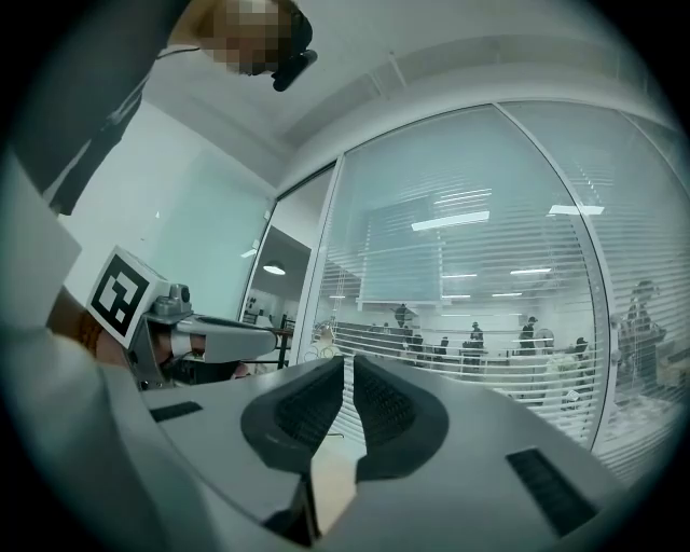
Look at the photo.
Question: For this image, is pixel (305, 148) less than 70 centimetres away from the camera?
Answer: No.

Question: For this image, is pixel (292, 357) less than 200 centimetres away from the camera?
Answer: Yes.

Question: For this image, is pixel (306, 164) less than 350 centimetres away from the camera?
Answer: Yes.

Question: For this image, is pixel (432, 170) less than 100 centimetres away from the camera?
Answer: Yes.

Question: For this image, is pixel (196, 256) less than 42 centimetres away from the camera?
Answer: No.

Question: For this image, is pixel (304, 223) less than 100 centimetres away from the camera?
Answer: No.

